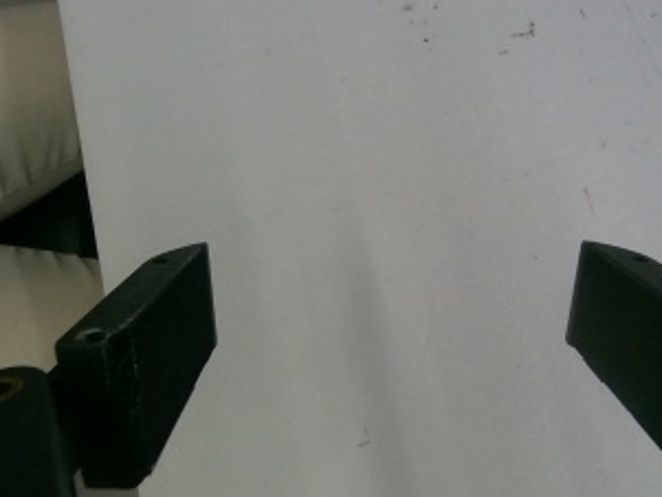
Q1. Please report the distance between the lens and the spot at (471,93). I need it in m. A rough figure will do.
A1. 0.24 metres

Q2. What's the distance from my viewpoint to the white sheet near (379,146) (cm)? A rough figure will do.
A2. 24 centimetres

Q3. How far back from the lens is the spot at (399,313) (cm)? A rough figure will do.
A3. 22 centimetres

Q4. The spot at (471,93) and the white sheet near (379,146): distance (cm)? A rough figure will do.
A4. 6 centimetres

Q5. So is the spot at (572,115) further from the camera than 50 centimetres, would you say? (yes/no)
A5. no

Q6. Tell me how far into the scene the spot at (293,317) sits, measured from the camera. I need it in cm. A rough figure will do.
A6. 22 centimetres

